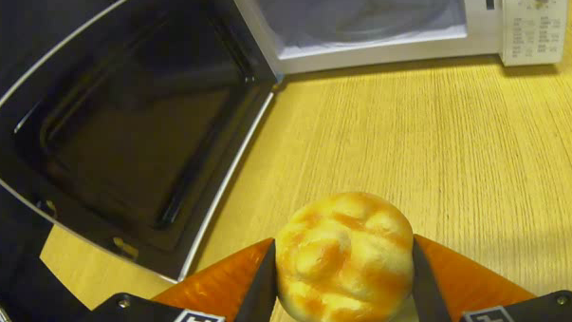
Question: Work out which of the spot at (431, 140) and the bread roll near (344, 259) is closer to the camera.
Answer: The bread roll near (344, 259)

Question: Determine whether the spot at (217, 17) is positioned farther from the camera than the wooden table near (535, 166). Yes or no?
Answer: Yes

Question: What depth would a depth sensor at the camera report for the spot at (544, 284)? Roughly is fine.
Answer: 16 cm

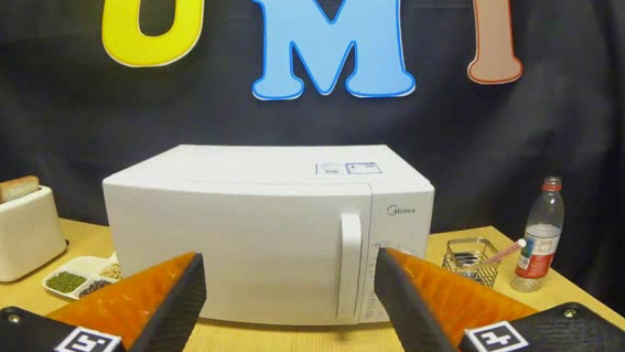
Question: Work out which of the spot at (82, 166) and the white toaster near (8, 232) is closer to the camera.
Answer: The white toaster near (8, 232)

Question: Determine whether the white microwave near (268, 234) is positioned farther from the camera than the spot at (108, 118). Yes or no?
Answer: No

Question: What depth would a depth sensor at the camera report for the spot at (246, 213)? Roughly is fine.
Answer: 39 cm

